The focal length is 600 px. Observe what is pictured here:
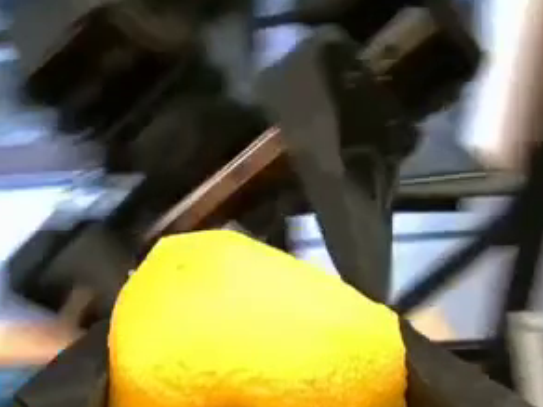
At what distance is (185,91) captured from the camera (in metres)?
0.219

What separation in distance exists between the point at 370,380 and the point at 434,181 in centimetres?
113.6

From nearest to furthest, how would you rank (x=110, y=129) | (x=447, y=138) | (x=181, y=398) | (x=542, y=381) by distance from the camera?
(x=181, y=398), (x=110, y=129), (x=542, y=381), (x=447, y=138)

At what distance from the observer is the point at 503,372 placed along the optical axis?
2.524 feet

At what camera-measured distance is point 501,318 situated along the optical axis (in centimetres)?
75.2

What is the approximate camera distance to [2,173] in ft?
10.852

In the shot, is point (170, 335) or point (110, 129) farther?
point (110, 129)

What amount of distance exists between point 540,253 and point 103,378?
70.3 centimetres

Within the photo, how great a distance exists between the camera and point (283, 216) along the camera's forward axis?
22.0cm

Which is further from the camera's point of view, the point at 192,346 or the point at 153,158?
the point at 153,158

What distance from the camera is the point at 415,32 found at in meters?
0.223

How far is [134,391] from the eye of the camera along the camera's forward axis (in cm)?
8.2

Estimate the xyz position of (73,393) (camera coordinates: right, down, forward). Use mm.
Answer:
(-26, 25, 76)

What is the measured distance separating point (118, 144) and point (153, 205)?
0.027 metres

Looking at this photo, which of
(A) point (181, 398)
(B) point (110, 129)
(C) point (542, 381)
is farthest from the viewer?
(C) point (542, 381)

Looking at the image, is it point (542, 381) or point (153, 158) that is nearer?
point (153, 158)

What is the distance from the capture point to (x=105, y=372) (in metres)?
0.083

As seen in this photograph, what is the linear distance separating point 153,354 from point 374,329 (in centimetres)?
3.3

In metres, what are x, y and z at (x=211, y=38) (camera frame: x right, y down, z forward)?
(-0.022, -0.059, 0.219)

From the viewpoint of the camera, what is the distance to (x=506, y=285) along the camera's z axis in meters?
0.738

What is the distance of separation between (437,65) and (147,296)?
168 mm

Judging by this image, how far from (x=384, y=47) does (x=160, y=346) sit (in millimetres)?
169

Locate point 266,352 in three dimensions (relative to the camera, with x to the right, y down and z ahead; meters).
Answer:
(-0.001, 0.021, 0.085)
